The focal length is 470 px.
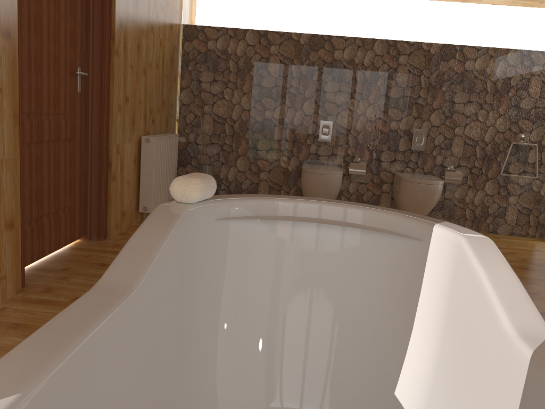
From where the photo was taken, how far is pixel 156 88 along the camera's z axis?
3953 mm

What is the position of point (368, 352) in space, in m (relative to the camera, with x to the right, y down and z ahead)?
(0.29, 0.44, 1.41)

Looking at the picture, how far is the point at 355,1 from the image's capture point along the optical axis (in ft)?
14.0

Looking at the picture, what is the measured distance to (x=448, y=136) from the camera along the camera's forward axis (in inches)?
174

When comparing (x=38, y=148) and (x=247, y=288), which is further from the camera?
(x=38, y=148)

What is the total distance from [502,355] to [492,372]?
50mm

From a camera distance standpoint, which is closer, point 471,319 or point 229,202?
point 471,319

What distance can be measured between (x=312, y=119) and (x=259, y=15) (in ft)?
3.51

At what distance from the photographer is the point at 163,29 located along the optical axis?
13.0 ft

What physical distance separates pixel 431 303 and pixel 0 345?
1579 millimetres

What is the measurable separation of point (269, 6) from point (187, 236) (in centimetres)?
365

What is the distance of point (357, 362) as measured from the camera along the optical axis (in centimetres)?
142

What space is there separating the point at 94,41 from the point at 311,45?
6.84 feet

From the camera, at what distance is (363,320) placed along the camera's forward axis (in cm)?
144

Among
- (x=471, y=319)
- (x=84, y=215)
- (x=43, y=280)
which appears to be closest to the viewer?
(x=471, y=319)

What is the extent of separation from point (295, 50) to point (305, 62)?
5.6 inches

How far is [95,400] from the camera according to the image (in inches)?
29.6

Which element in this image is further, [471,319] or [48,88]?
[48,88]

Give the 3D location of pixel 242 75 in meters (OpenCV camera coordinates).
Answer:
(-0.28, -1.22, 4.48)

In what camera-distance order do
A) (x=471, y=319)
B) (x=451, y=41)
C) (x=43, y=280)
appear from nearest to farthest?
(x=471, y=319) → (x=43, y=280) → (x=451, y=41)

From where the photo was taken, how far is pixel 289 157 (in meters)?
4.58

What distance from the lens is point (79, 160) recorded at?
10.0ft

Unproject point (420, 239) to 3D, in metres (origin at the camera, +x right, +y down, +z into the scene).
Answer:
(0.42, 0.10, 1.33)
